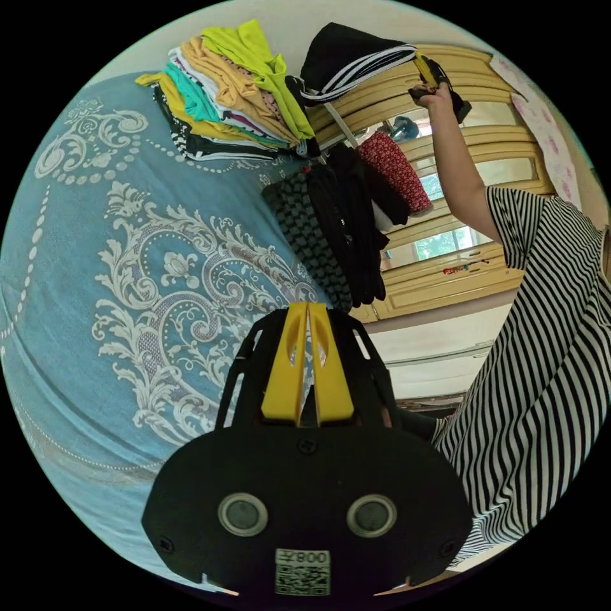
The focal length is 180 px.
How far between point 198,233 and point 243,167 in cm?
33.5

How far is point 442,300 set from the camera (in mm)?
1758

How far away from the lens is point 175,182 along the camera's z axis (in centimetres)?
27.1

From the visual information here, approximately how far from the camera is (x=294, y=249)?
0.566 metres

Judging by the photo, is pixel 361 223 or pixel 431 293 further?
pixel 431 293

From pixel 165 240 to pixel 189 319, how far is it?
0.159m

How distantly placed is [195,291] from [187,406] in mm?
210

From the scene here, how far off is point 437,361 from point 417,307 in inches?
41.36

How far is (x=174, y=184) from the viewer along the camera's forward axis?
26.7 centimetres

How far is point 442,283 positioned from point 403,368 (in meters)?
1.495

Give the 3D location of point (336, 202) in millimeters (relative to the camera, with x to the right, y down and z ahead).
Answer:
(84, -325, 476)

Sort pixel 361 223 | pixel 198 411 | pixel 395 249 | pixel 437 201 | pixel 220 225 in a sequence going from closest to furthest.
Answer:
pixel 198 411 → pixel 220 225 → pixel 361 223 → pixel 437 201 → pixel 395 249

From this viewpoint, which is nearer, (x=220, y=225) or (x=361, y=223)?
(x=220, y=225)

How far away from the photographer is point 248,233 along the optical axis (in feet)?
1.423

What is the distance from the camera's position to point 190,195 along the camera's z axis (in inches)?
11.89

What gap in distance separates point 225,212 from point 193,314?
0.268 metres

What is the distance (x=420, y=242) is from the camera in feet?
4.736

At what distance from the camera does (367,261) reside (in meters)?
0.605

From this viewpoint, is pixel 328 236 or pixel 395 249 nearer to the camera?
pixel 328 236

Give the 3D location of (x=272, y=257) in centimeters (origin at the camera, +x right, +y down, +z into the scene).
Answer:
(-10.4, -15.4, 49.3)

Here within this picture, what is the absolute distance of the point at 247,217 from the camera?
0.440 m

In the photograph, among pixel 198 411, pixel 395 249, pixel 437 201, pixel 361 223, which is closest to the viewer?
pixel 198 411

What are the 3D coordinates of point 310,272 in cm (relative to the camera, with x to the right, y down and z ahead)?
(0.8, -13.6, 61.2)
